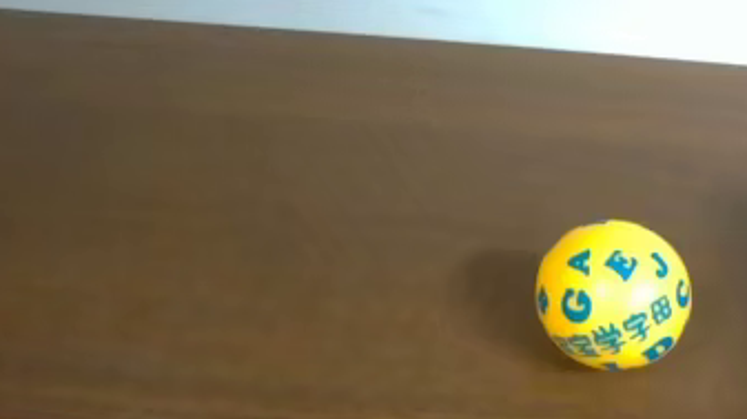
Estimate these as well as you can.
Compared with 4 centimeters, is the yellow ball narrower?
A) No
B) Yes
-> A)
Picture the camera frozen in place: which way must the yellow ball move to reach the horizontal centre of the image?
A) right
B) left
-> B)
